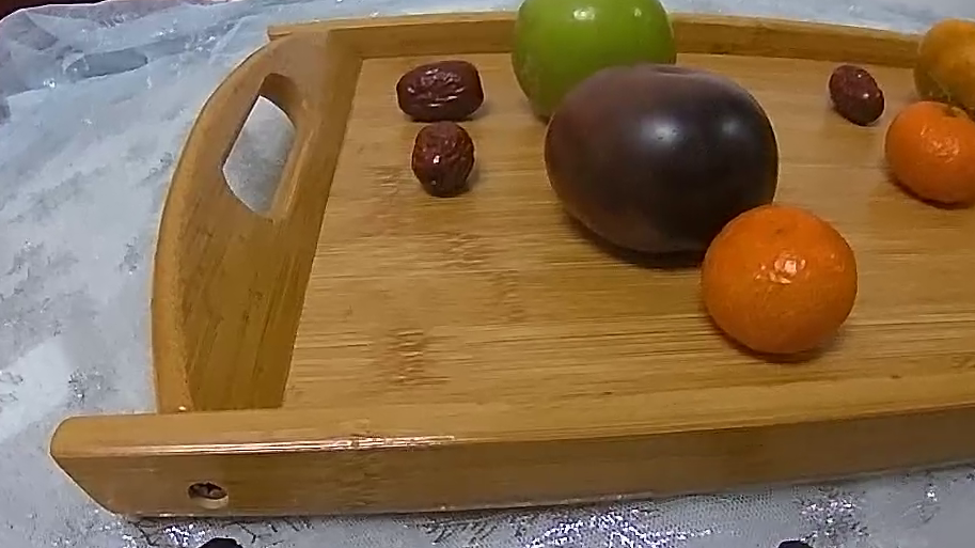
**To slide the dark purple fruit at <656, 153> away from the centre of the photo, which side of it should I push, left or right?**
Left.

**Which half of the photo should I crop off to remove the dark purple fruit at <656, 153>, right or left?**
Right.

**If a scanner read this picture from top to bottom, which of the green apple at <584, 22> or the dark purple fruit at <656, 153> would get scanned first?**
The green apple.

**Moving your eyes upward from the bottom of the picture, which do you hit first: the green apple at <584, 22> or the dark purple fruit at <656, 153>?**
The dark purple fruit.

